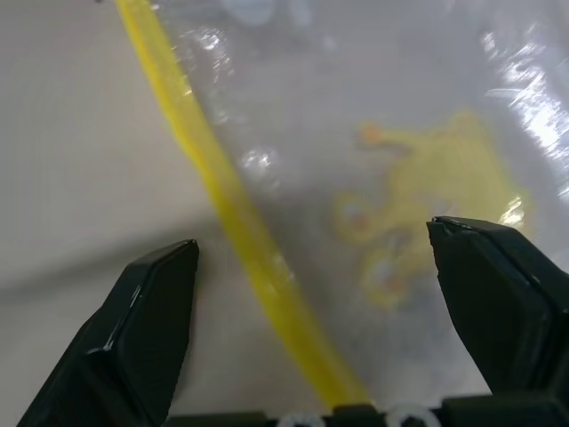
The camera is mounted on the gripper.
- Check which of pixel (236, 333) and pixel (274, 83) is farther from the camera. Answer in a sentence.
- Of pixel (236, 333) and pixel (274, 83), the one farther from the camera is pixel (274, 83).
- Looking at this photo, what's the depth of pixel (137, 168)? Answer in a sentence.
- The z-distance from the camera to pixel (137, 168) is 4.2 in.
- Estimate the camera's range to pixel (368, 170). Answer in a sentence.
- Measured from the camera, pixel (368, 170) is 5.1 in away.
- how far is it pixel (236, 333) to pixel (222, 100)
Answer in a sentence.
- Pixel (236, 333) and pixel (222, 100) are 3.0 in apart.
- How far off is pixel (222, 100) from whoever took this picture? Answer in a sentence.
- The estimated depth of pixel (222, 100) from the camera is 4.7 in.
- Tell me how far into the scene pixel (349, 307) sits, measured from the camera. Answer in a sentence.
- The photo places pixel (349, 307) at a depth of 4.4 in.
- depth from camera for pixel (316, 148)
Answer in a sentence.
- The distance between the camera and pixel (316, 148) comes out to 4.9 in.
